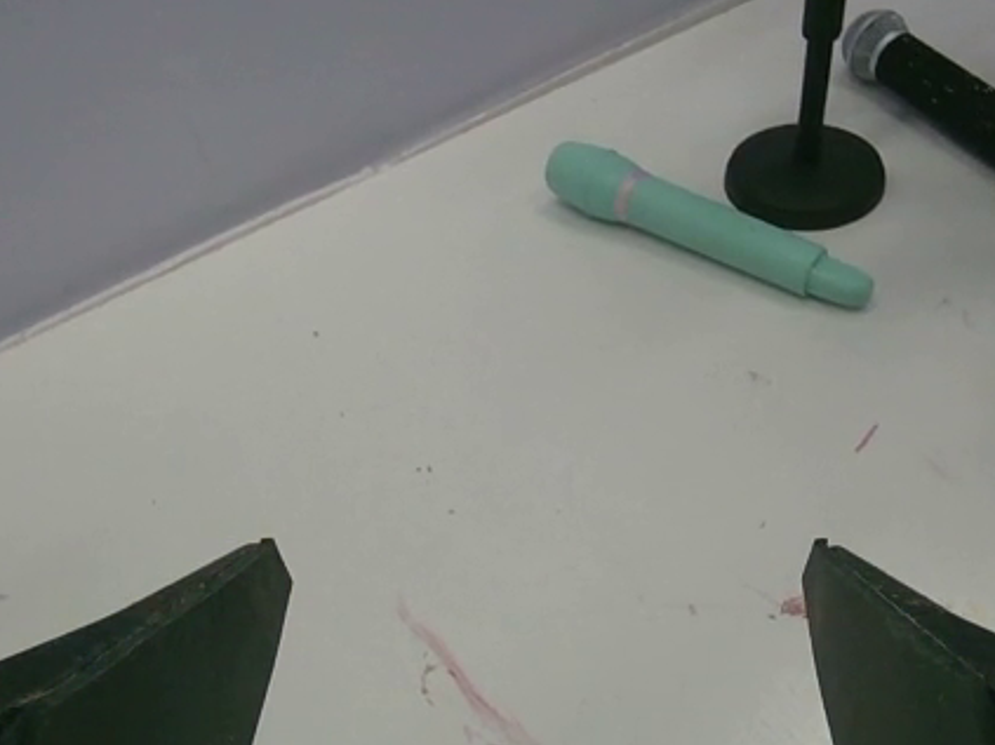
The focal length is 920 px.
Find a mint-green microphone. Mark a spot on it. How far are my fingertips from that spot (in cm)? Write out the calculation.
Where the fingertips would meet: pixel (542, 571), depth ~ 14.9 cm
Mint-green microphone: pixel (593, 179), depth ~ 61.2 cm
Ahead = object depth - fingertip depth = 61.2 - 14.9 = 46.3 cm
Right of the fingertips ~ 1.4 cm
Down from the fingertips ~ -20.2 cm
Straight-line distance = sqrt(ahead**2 + right**2 + down**2) = sqrt(46.3**2 + 1.4**2 + (-20.2)**2) = 50.5 cm
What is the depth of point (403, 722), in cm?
42.0
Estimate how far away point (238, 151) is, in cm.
65.2
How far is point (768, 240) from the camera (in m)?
0.566
